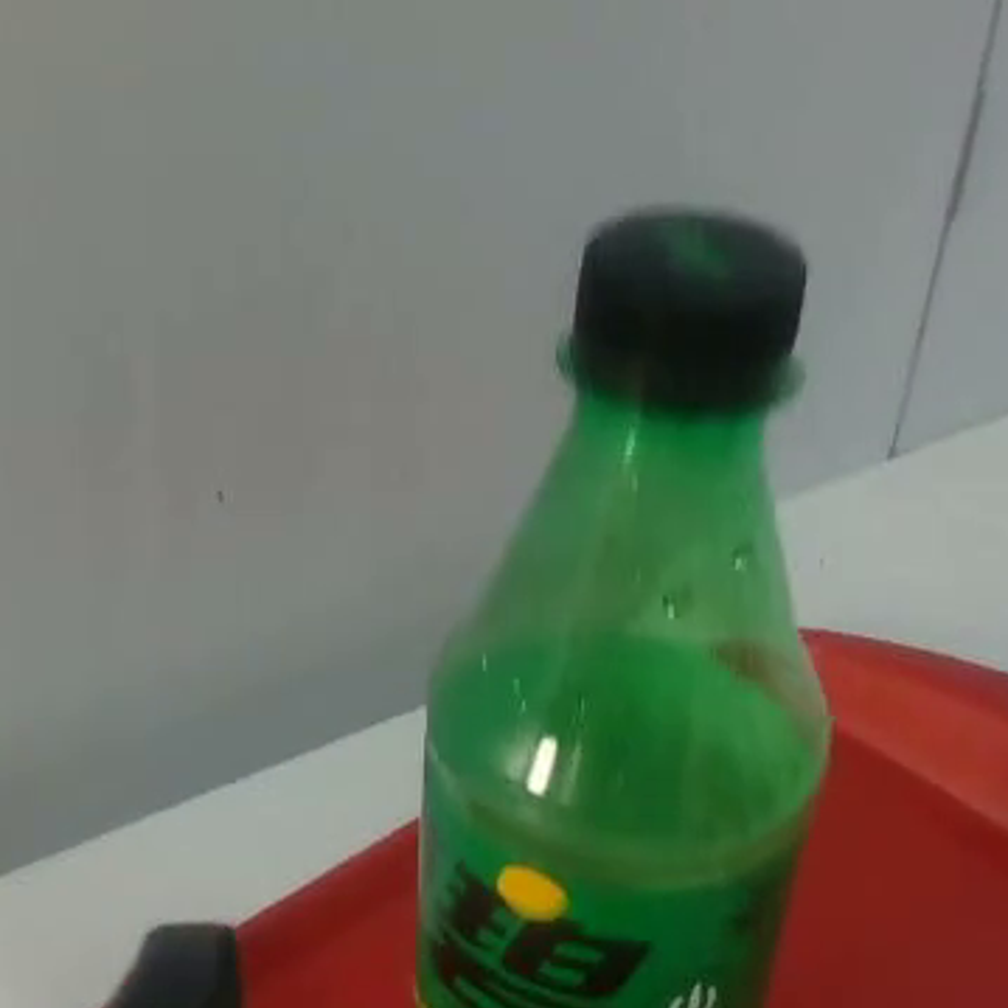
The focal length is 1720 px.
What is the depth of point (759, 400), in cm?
22.9
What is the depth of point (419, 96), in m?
0.452
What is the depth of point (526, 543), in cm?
25.7
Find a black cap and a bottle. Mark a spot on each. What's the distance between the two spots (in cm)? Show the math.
Black cap: at (689, 299), depth: about 22.1 cm
Bottle: at (627, 739), depth: about 25.1 cm
Difference in the image plane: about 6.0 cm
Depth difference = 25.1 - 22.1 = 3.0 cm
Distance = sqrt(difference in the image plane^2 + depth difference^2) = sqrt(6.0^2 + 3.0^2) = 6.7 cm
